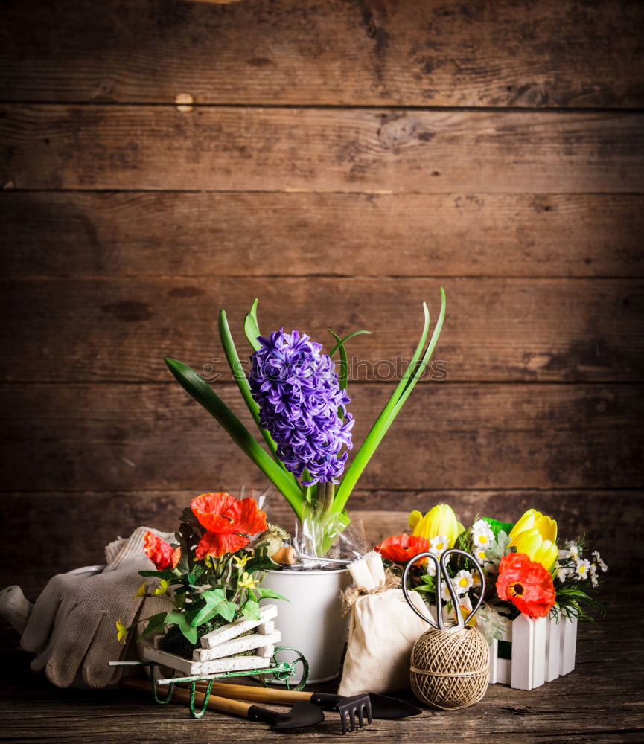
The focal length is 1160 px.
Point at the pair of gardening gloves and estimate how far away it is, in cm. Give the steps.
Location: (90, 617)
Endpoints: (47, 677), (155, 533)
Size in pixels = √((155 − 47)² + (677 − 533)²) = 180 px
True size ≈ 19.5 cm
Depth = focal length × true size ÷ size in pixels = 1160 × 19.5 ÷ 180 = 125.7 cm
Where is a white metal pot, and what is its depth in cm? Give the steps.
Location: (311, 617)
Endpoints: (301, 571), (326, 680)
Size in pixels = √((326 − 301)² + (680 − 571)²) = 112 px
True size ≈ 12.0 cm
Depth = focal length × true size ÷ size in pixels = 1160 × 12.0 ÷ 112 = 124.3 cm
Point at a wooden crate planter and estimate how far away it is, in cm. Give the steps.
Location: (225, 647)
Endpoints: (146, 661), (280, 634)
Size in pixels = √((280 − 146)² + (661 − 634)²) = 137 px
True size ≈ 13.6 cm
Depth = focal length × true size ÷ size in pixels = 1160 × 13.6 ÷ 137 = 115.2 cm
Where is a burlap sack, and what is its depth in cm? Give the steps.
Location: (381, 642)
Endpoints: (364, 692), (398, 588)
Size in pixels = √((398 − 364)² + (692 − 588)²) = 109 px
True size ≈ 11.4 cm
Depth = focal length × true size ÷ size in pixels = 1160 × 11.4 ÷ 109 = 121.3 cm
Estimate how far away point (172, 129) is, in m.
1.652
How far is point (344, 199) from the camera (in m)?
1.664
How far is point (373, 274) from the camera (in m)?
1.667
